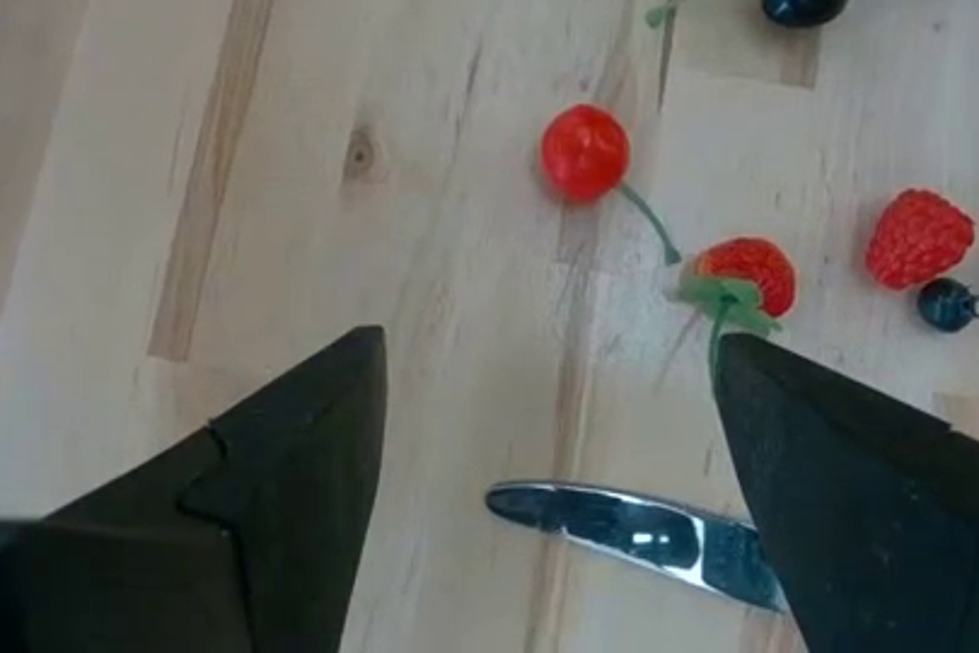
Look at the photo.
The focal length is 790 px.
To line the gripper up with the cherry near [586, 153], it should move 17 mm right and 2 mm up.
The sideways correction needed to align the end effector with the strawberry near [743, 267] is 59 mm right.
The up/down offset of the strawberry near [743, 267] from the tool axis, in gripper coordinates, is 27 mm down.
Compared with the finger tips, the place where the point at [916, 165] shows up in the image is higher.
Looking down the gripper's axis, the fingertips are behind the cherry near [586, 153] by 107 mm.
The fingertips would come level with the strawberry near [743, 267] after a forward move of 97 mm.
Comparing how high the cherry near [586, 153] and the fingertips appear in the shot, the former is higher.
